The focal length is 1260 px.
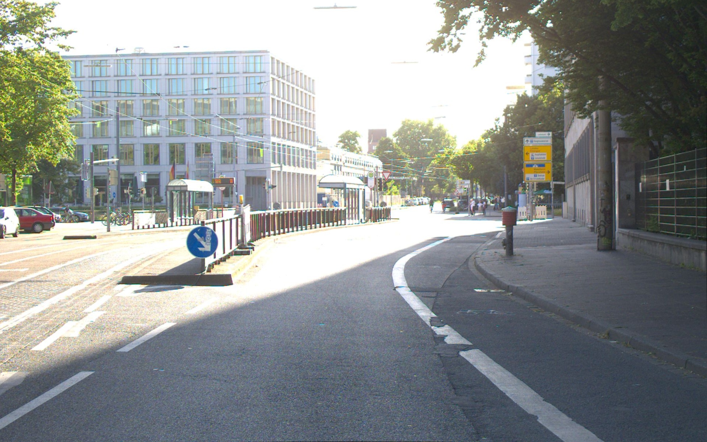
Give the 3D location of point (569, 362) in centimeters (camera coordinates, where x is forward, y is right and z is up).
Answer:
(1265, 219, -145)

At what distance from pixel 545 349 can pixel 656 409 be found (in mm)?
4133

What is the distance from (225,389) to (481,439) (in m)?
2.63

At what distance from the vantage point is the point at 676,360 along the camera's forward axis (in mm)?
12595

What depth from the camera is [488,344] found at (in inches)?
559

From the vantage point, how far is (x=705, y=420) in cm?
927

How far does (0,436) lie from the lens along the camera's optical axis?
8.10 meters

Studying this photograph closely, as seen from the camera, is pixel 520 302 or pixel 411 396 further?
pixel 520 302

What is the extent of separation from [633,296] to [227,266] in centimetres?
892

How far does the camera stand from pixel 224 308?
18.0m

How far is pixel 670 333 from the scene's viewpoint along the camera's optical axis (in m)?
14.4

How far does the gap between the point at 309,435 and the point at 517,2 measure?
19.0 meters

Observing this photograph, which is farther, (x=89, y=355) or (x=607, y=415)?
(x=89, y=355)

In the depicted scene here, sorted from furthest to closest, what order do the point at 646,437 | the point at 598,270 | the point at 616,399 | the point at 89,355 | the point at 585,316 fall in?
1. the point at 598,270
2. the point at 585,316
3. the point at 89,355
4. the point at 616,399
5. the point at 646,437

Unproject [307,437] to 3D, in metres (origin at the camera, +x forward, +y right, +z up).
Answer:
(8.47, -0.29, -1.47)

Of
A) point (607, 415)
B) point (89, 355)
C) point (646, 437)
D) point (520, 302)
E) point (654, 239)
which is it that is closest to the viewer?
point (646, 437)

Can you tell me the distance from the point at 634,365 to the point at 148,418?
5.55 metres

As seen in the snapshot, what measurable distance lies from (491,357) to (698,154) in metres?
16.4

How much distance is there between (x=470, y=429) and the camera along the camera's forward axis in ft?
28.9

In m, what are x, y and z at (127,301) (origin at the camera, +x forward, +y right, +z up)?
(19.00, -3.37, -1.26)

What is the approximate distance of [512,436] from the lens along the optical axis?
8.60 m

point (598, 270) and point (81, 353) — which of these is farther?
point (598, 270)

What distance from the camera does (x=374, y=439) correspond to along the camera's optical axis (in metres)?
8.33
